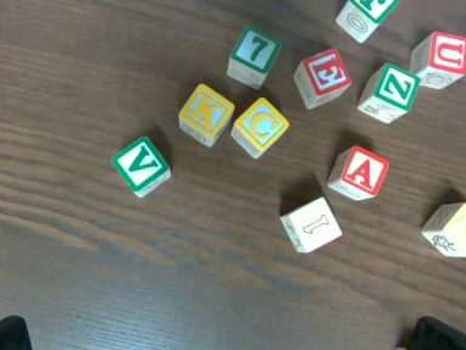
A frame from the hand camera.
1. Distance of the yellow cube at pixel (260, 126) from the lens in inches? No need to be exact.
11 inches.
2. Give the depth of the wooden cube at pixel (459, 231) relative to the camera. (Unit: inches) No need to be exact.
11 inches.
